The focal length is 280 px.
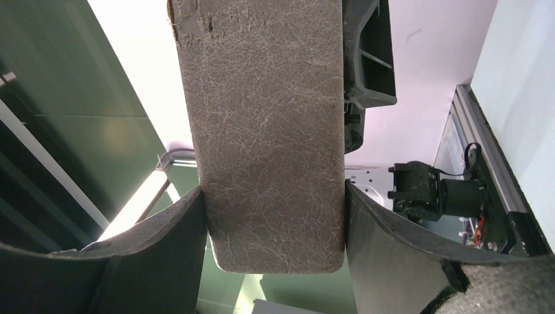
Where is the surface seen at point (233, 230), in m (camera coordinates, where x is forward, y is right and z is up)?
(0.131, -0.022, -0.034)

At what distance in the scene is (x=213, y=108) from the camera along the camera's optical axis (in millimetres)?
117

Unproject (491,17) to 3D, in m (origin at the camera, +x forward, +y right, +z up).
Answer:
(0.549, 0.416, 0.275)

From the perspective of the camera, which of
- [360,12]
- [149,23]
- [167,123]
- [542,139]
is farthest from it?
[167,123]

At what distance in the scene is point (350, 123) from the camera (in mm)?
318

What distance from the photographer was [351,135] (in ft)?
1.079

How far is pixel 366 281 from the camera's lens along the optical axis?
0.102 meters

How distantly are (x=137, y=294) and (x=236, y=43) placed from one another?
0.091m

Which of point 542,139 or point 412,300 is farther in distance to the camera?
point 542,139

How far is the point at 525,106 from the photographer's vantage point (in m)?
0.375

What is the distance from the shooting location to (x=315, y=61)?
0.111m

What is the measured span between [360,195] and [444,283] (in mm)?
67

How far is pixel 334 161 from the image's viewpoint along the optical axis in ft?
0.392

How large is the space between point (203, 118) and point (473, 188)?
1.595ft

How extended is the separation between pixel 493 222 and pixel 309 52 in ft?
1.494

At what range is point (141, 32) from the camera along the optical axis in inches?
31.89

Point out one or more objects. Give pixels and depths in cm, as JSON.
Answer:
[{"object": "case", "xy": [265, 131], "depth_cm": 11.8}]

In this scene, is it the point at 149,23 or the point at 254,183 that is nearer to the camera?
the point at 254,183
